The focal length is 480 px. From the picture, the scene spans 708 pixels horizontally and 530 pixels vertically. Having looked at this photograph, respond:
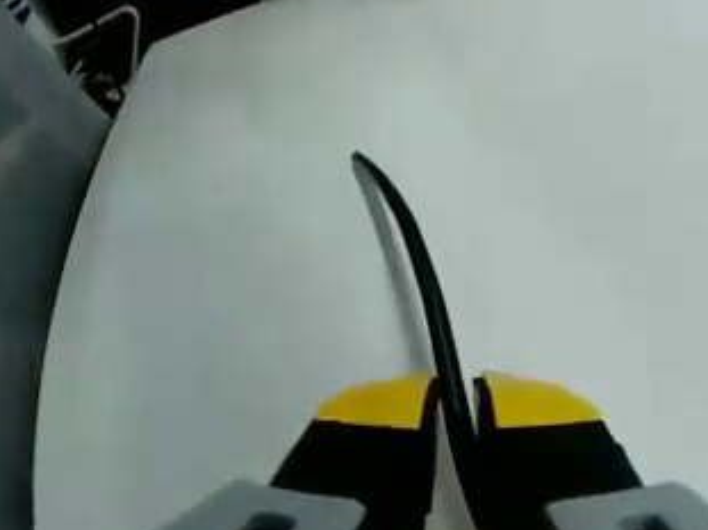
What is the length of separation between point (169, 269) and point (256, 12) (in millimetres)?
350

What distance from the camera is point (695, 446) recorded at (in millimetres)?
107

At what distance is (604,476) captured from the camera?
2.61 inches

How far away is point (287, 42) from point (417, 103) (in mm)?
170

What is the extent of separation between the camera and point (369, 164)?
0.224 metres

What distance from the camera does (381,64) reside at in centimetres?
29.6

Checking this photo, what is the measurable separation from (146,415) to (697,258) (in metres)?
0.216

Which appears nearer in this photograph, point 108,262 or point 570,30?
point 108,262

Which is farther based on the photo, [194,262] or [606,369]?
[194,262]

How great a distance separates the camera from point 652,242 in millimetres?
155

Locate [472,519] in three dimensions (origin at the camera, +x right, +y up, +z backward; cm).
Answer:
(2.8, -7.3, -11.9)

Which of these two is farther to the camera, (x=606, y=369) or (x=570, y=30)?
(x=570, y=30)

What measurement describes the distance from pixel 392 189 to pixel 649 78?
6.44 inches

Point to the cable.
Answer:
(426, 278)

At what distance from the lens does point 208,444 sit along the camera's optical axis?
157 millimetres

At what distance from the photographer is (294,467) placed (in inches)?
3.00

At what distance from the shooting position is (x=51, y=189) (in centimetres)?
29.4

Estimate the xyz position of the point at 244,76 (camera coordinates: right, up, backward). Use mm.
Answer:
(-88, 138, -340)
